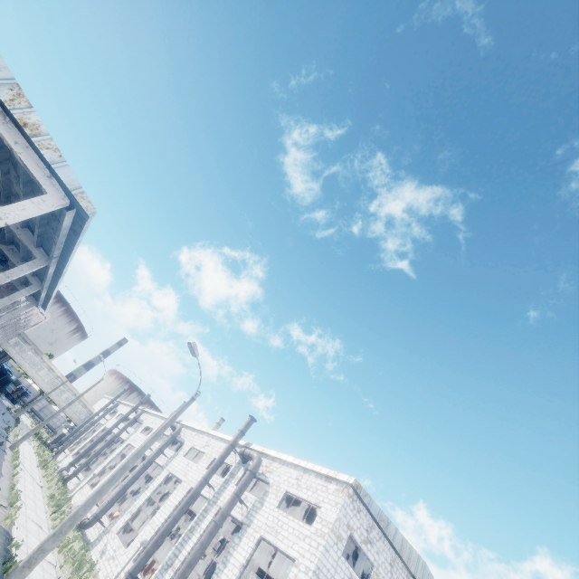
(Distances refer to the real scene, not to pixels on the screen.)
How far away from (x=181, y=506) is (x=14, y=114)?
73.8 ft

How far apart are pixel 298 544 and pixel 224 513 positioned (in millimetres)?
5015

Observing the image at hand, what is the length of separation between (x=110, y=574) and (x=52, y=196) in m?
24.6

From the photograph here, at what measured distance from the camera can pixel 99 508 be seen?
87.0 feet

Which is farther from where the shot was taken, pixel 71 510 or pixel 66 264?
pixel 71 510

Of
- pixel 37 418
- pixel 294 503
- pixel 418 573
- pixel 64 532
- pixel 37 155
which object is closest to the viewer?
pixel 37 155

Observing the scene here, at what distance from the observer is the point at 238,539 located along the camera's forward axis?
1653 centimetres

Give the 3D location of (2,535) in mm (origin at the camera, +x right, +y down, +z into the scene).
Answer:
(-13208, 11295, 13312)

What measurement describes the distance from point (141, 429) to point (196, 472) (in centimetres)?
1769

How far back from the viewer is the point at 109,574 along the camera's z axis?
19.3 metres

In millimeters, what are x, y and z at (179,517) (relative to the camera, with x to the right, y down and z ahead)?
(-7244, 15054, 19078)

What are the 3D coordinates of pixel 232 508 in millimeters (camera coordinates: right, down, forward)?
(-3427, 13297, 17547)

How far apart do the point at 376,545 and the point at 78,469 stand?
3468 centimetres

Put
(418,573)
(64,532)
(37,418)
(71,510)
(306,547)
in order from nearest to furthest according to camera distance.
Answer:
1. (64,532)
2. (306,547)
3. (418,573)
4. (71,510)
5. (37,418)

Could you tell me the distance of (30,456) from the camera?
3147 centimetres

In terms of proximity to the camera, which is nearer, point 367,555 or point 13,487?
point 367,555

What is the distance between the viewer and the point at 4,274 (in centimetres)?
1256

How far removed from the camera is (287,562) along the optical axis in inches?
1218

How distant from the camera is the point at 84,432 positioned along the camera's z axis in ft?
148

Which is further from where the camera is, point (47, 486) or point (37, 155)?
point (47, 486)

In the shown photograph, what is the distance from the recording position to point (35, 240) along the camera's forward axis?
12.7 meters

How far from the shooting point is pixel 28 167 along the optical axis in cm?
820

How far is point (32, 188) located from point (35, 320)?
177ft
